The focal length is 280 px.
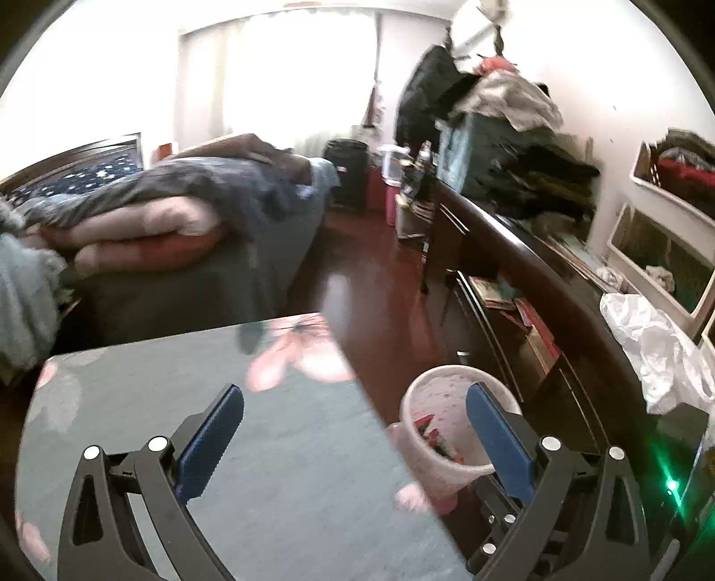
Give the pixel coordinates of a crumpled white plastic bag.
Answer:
(657, 349)

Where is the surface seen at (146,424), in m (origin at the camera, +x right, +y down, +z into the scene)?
(-0.253, 0.143, 0.241)

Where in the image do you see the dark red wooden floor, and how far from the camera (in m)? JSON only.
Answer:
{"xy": [371, 304], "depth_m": 1.437}

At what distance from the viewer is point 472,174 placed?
0.833 m

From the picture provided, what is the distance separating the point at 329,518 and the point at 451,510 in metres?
0.466

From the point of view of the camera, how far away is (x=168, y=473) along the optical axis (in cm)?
5.5

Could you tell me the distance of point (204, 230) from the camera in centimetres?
48.6

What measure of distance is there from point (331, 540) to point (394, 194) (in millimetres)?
2421

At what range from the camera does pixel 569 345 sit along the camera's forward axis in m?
0.361

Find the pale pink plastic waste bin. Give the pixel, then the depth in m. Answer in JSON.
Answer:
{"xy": [440, 434], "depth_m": 0.573}

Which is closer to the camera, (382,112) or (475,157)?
(475,157)

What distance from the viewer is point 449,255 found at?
1050 millimetres

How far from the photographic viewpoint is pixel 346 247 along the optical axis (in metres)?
1.978

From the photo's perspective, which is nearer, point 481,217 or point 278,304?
point 481,217

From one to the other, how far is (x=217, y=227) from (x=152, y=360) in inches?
12.72

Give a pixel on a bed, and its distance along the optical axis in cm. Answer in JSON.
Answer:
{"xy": [185, 292], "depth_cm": 55.1}

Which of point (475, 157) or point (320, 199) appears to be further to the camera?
point (320, 199)

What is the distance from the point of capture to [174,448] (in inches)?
2.52

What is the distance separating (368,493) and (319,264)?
1.610 metres

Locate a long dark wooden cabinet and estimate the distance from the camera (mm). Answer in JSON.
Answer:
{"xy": [559, 304], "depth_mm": 392}

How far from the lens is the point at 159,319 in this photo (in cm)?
58.2

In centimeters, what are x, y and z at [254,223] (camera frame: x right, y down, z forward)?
(-21.5, -18.3, 55.3)
